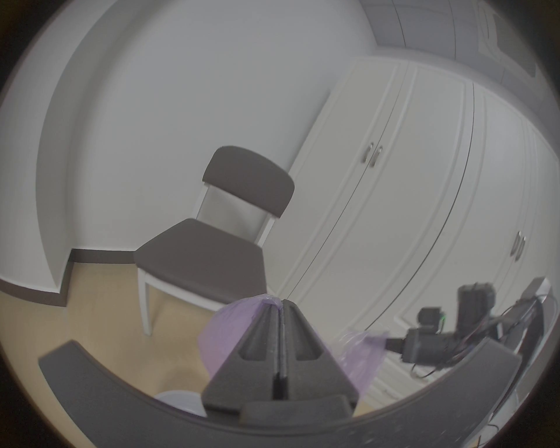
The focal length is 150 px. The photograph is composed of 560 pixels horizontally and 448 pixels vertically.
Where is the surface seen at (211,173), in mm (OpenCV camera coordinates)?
(-283, -214, 579)

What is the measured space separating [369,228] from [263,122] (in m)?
0.817

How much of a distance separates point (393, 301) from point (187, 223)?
89.5cm

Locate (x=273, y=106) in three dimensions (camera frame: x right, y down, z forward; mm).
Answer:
(-40, -713, 775)

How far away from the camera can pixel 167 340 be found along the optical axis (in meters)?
0.443

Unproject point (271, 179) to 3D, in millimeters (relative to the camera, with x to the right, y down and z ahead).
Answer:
(-36, -191, 633)

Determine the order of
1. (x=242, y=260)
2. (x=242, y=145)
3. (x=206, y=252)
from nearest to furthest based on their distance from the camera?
(x=206, y=252) → (x=242, y=260) → (x=242, y=145)

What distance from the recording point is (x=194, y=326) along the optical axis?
579 millimetres

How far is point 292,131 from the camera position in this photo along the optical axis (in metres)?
0.983

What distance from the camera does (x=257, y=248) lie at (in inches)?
26.49

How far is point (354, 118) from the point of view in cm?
63.2

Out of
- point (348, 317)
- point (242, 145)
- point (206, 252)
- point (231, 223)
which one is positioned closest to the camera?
point (206, 252)

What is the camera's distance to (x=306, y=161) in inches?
31.41

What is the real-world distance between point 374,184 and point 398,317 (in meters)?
0.568

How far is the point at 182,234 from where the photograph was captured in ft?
1.539

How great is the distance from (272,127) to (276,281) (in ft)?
3.130

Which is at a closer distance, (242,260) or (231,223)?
(242,260)

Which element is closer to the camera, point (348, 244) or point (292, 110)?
point (348, 244)

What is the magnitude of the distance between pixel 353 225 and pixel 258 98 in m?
0.838

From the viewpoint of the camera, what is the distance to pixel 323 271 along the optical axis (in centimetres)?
69.3

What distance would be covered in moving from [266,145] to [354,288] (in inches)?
37.16

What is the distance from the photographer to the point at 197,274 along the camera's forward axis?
1.154 feet
